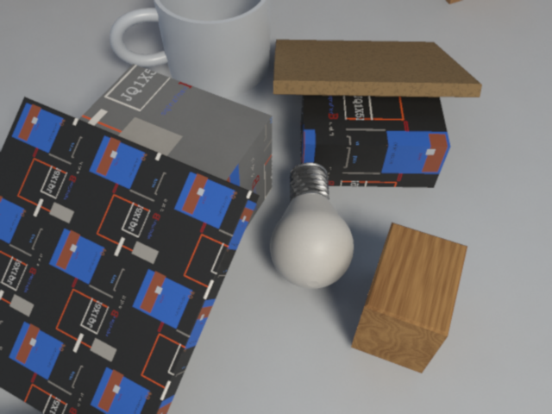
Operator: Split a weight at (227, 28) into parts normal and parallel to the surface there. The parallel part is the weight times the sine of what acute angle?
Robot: 90°
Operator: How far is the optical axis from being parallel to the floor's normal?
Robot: 35°
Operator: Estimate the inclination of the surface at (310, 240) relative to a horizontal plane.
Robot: 23°
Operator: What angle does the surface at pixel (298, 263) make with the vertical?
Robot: 33°
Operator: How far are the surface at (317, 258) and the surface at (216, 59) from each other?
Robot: 7.3 inches
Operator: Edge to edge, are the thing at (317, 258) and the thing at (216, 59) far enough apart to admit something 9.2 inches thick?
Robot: no
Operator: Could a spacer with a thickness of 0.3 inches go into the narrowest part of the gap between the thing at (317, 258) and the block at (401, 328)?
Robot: yes
